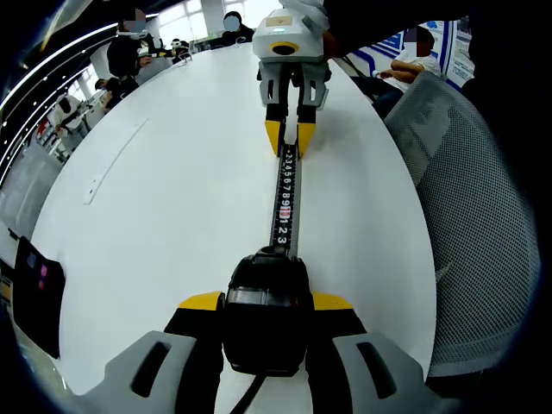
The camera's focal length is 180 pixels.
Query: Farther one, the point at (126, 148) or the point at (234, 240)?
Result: The point at (126, 148).
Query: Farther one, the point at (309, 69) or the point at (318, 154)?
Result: The point at (318, 154).
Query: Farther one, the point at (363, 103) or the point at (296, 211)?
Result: The point at (363, 103).
